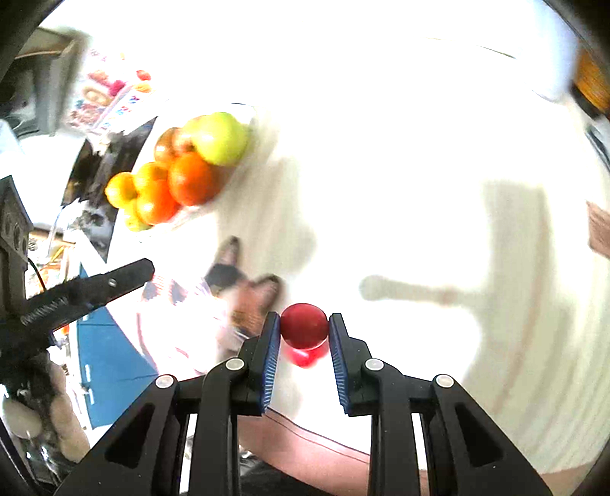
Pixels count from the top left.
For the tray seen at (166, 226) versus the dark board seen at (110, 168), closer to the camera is the tray.
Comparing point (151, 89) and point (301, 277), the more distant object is point (151, 89).
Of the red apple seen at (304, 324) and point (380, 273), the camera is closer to the red apple seen at (304, 324).
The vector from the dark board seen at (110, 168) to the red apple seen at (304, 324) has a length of 27.9 inches.
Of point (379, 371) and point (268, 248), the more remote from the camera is point (268, 248).
